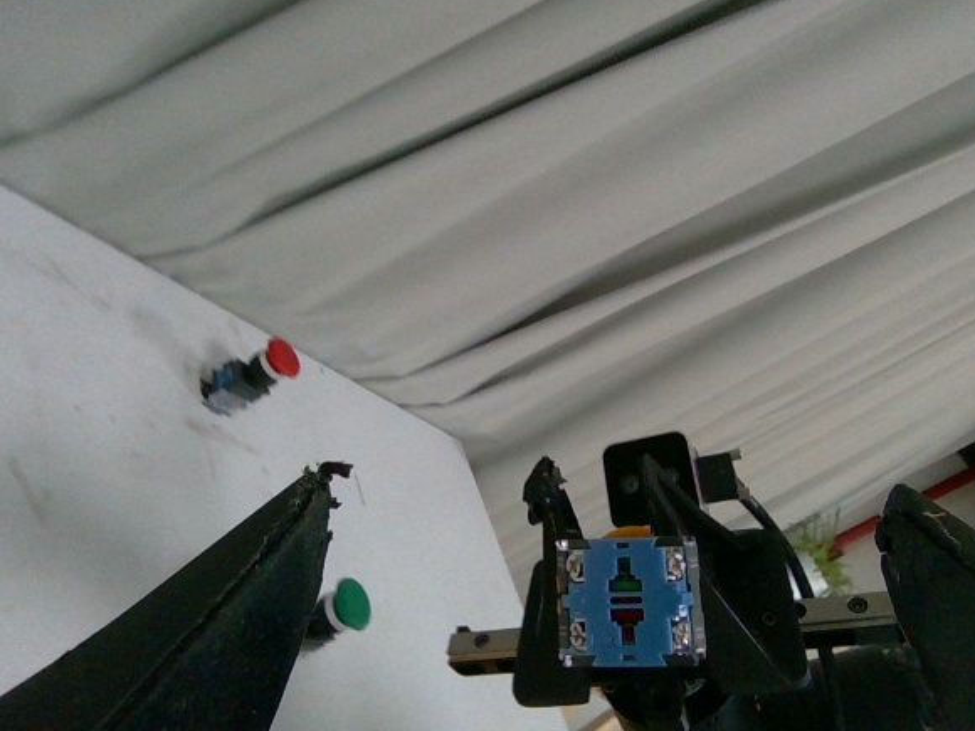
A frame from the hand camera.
In the left-right direction, the blue contact block at <626, 599> is displaced from the claw by 1.2 cm right.
The along-axis distance from the fingertips to the blue contact block at <626, 599> works out to 2.8 cm.
Seen from the hand camera, aiming at the blue contact block at <626, 599> calls for a shift down.
